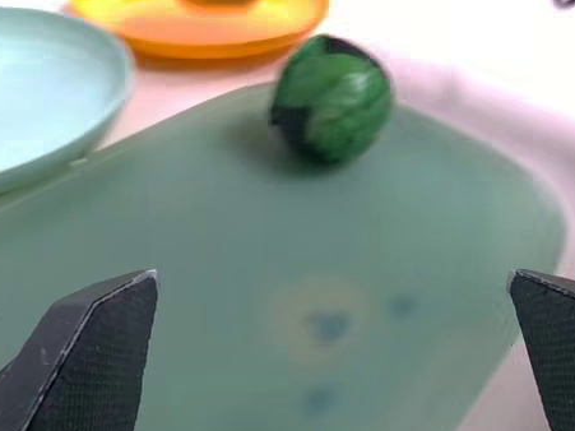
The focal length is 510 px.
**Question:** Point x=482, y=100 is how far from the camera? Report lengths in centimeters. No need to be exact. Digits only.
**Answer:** 34

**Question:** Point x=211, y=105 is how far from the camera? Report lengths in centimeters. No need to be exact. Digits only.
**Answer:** 30

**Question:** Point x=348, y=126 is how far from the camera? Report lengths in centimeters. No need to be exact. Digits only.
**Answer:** 23

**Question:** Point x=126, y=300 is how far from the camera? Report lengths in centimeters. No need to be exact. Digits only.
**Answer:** 8

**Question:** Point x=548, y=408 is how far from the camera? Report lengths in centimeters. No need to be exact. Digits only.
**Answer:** 8

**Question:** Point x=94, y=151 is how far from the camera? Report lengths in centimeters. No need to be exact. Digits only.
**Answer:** 27

